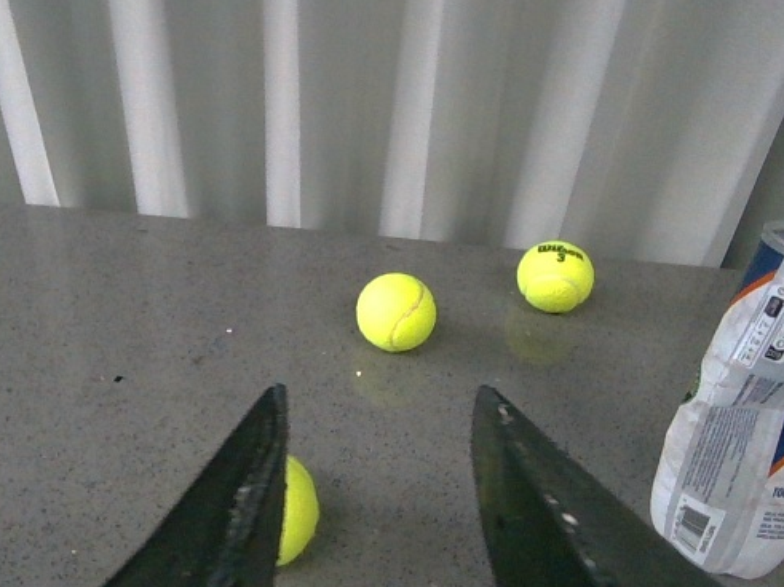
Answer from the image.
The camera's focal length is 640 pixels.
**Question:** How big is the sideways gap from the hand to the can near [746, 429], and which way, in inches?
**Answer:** 8 inches to the right

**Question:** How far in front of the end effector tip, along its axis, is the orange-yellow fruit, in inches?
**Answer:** I don't see the orange-yellow fruit anywhere in the frame.

